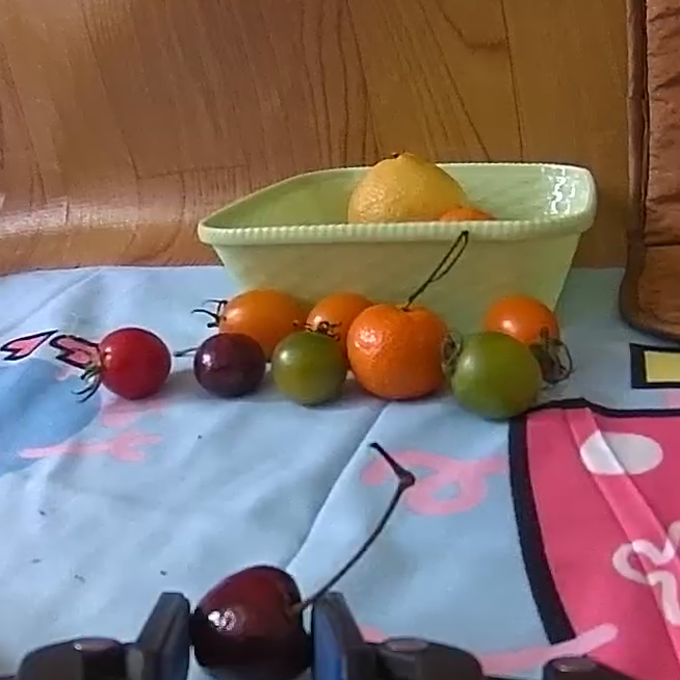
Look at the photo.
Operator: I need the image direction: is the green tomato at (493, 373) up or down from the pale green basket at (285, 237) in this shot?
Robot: down
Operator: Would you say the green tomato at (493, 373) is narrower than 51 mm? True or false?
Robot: true
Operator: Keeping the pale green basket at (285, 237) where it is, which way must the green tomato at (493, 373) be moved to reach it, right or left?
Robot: left
